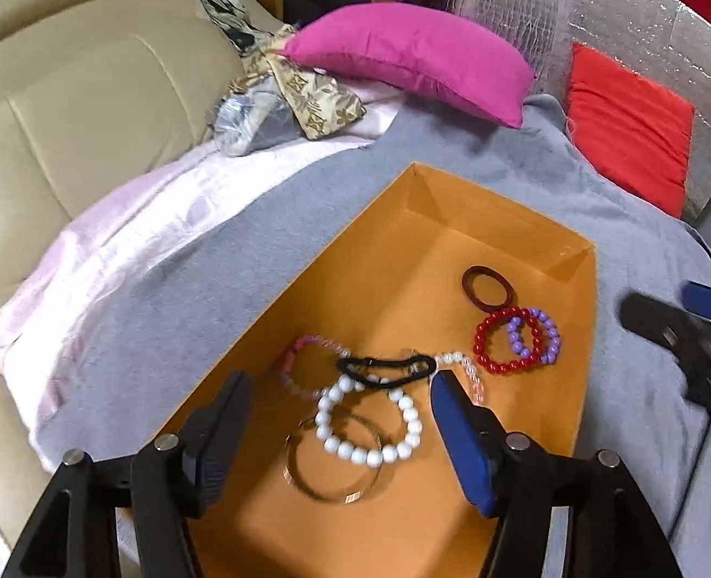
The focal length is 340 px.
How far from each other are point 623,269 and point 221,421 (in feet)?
1.546

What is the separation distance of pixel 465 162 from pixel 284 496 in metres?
0.471

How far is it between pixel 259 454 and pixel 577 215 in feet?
1.622

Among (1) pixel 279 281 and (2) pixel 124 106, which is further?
(2) pixel 124 106

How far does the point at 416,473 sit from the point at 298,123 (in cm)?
52.1

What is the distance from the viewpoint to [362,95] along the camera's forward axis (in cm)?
50.8

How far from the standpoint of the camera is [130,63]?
35.0 cm

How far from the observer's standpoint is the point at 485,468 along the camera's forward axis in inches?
2.65

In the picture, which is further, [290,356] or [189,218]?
[189,218]

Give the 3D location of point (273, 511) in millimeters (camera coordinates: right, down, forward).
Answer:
(-48, 136, 168)

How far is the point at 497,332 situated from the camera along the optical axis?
0.857 feet

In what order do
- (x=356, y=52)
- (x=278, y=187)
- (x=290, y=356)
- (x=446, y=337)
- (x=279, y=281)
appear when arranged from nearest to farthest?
(x=290, y=356) → (x=446, y=337) → (x=279, y=281) → (x=278, y=187) → (x=356, y=52)

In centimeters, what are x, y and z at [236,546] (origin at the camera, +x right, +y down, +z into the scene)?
(-7.0, 15.6, 15.0)

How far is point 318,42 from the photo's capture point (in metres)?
0.428

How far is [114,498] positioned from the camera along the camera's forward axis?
0.055 meters

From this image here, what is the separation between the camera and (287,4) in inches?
27.04

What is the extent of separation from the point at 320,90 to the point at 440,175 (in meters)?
0.318

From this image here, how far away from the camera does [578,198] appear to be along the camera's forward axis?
443 millimetres

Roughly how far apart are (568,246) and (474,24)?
1.639ft

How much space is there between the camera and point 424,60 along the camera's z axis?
37.6 cm

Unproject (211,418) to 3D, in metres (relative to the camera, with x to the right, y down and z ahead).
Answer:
(-0.039, 0.035, 0.080)

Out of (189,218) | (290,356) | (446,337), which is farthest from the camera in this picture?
(189,218)
